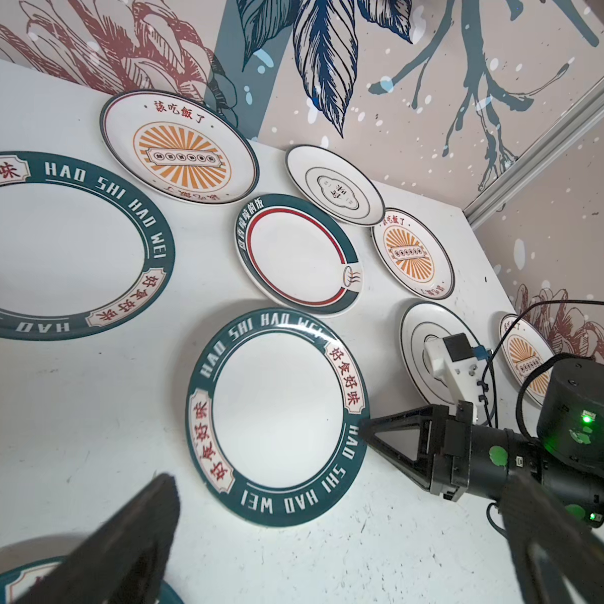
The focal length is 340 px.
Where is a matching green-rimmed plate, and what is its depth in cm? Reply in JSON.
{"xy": [275, 393], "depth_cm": 33.7}
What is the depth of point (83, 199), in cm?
32.3
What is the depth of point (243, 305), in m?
0.368
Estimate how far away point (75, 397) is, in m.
0.251
